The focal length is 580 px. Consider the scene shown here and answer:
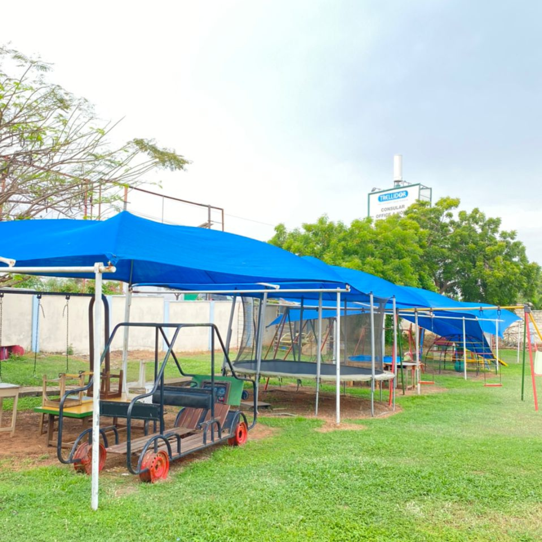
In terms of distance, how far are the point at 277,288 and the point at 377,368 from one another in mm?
2311

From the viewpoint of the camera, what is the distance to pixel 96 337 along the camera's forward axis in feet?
13.6

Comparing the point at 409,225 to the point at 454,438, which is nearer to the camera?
the point at 454,438

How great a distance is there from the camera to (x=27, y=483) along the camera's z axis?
5.03 m

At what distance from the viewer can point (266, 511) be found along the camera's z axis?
4402mm

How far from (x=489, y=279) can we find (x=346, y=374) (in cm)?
1593

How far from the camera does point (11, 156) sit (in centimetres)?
915

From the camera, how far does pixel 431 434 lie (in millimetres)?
7625

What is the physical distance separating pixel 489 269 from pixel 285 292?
17.3 m

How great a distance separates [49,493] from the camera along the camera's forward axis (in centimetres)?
467

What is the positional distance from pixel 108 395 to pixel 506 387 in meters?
9.96

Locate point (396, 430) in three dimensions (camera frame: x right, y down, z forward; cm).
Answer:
(171, 218, 790)

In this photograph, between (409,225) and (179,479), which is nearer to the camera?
(179,479)

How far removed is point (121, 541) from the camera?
3.76 meters

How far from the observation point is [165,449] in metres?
5.54

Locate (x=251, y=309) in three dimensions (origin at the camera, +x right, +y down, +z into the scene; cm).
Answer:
(-41, 79, 1185)

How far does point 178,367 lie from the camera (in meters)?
6.78

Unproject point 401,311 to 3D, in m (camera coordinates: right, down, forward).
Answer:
(3.42, 1.07, 15.16)

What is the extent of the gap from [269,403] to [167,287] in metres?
3.00

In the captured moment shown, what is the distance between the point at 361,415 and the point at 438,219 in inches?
713

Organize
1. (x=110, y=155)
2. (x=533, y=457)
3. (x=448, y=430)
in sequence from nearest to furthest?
(x=533, y=457)
(x=448, y=430)
(x=110, y=155)

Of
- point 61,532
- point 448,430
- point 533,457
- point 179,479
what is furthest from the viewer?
point 448,430
